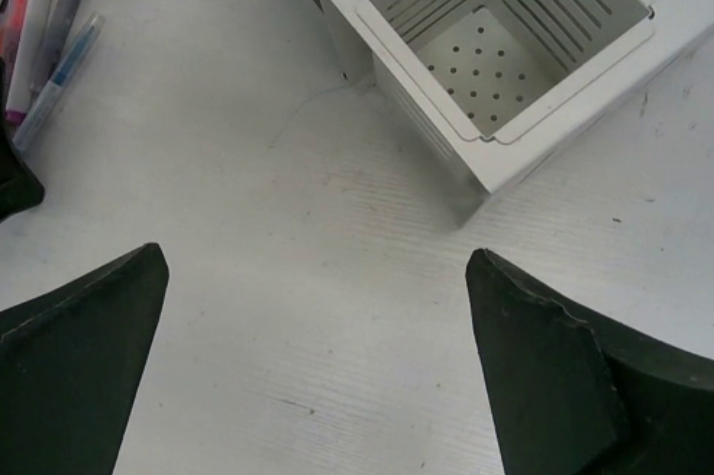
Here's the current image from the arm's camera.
- What is the separation between the fingertips and the blue pen @ (x=86, y=38)?
- Right now, the blue pen @ (x=86, y=38) is 11.7in from the gripper tips.
- whats the distance to the white container @ (x=504, y=9) from the gripper fingers
- Distance from the claw tips to the white container @ (x=504, y=9) is estimated at 8.2in.
